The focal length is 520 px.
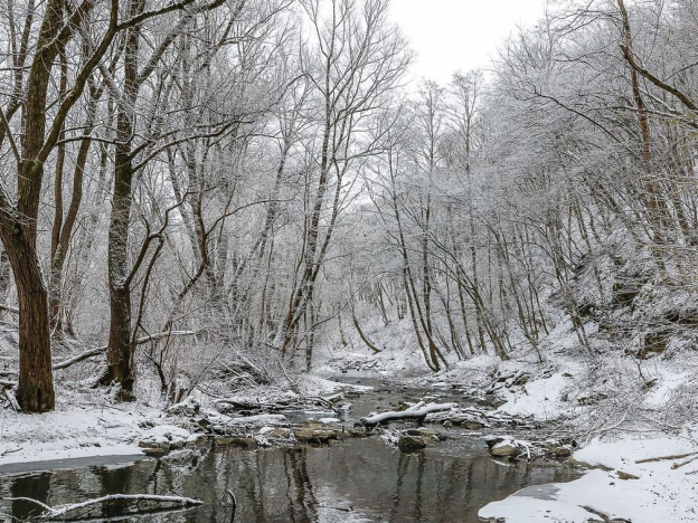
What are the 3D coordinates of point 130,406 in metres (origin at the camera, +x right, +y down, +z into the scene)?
(-4.56, 3.03, 11.11)

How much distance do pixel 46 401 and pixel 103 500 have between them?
3.95 m

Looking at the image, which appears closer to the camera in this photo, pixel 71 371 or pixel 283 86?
pixel 71 371

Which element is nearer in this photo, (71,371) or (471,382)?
(71,371)

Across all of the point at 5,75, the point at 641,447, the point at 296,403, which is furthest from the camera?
the point at 296,403

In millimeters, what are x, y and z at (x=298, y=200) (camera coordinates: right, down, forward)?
(-1799, -2177, 18627)

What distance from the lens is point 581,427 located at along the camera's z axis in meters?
9.63

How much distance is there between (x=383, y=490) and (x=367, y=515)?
1186mm

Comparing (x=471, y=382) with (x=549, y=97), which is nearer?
(x=549, y=97)

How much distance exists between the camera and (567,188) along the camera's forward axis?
45.2 ft

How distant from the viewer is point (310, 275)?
66.0 ft

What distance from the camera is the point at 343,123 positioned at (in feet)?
72.0

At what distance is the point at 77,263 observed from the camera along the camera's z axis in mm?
14124

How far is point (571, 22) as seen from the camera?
9.47 metres

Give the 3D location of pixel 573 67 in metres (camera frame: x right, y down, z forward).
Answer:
(5.58, -4.82, 12.59)

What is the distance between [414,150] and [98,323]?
1512 cm

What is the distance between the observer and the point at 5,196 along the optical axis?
861cm

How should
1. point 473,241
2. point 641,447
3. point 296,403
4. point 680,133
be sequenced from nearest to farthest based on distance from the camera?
point 641,447
point 680,133
point 296,403
point 473,241

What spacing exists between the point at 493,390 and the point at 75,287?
12921 mm

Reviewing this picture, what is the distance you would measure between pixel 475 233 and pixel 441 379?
249 inches

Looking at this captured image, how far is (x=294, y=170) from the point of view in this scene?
67.8 feet

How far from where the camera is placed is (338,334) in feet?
141

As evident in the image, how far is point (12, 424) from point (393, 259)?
17.4 m
